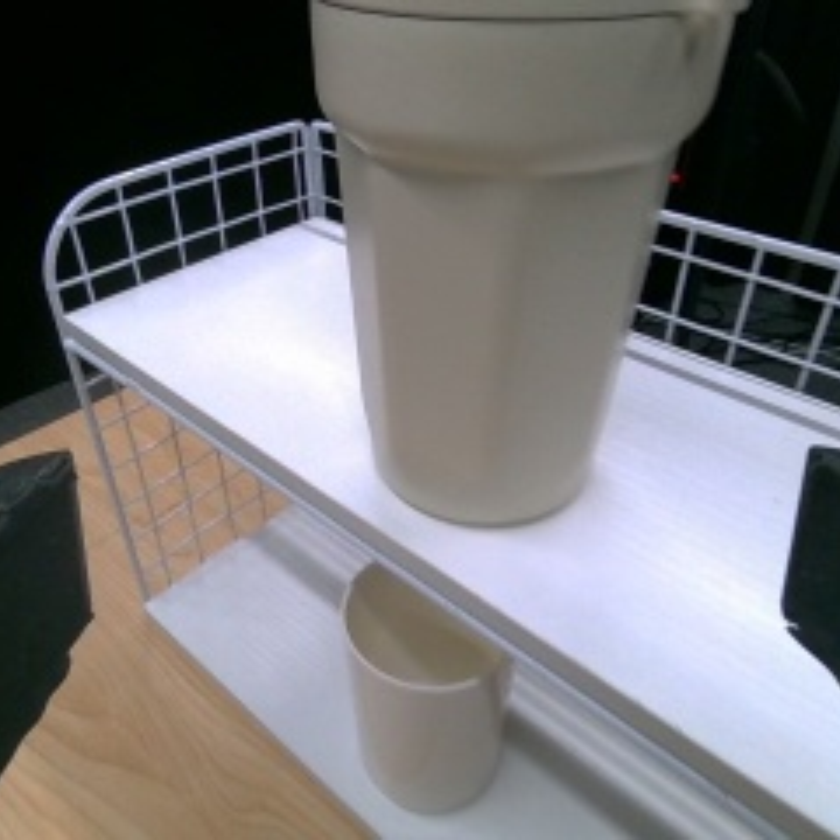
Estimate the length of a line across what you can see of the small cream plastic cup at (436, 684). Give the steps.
Actual span ≈ 6.1 cm
Opposite edges: (356, 696), (508, 674)
Span in pixels = sqrt((508 - 356)^2 + (696 - 674)^2) = 154 px
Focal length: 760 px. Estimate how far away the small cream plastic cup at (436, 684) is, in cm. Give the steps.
Distance = focal length * actual span / span in pixels = 760 * 6.1 / 154 = 30.1 cm
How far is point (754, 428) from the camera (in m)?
0.254
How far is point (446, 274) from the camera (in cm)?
17.4
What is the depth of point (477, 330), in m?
0.180
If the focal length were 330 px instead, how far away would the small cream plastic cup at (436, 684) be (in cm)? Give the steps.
Distance = focal length * actual span / span in pixels = 330 * 6.1 / 154 = 13.1 cm
